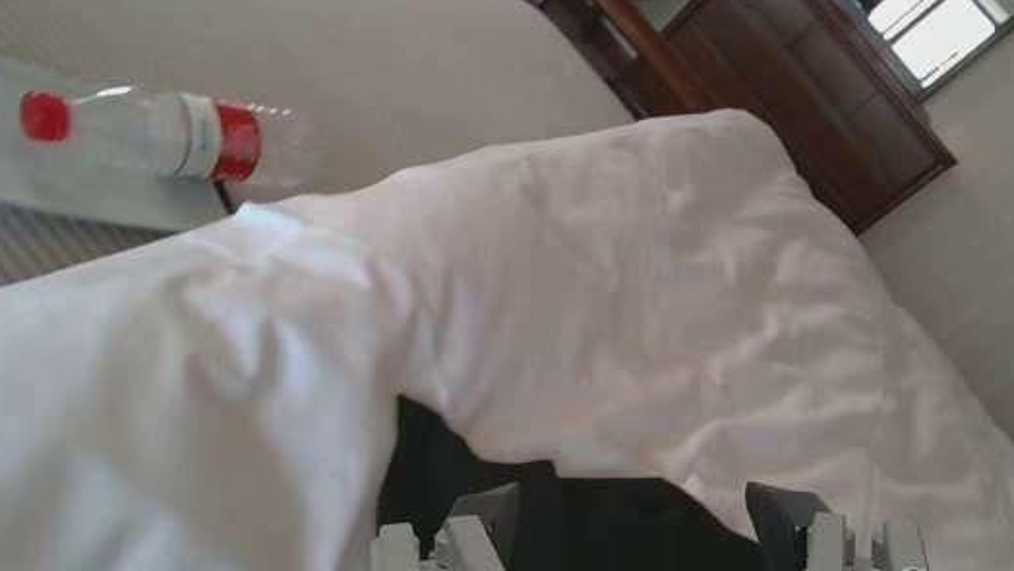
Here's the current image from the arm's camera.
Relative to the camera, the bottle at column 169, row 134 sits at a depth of 21.6 in.
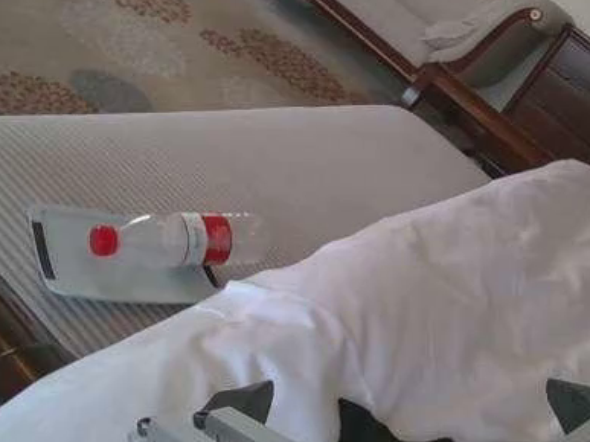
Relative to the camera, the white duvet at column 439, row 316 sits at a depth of 22.4 in.
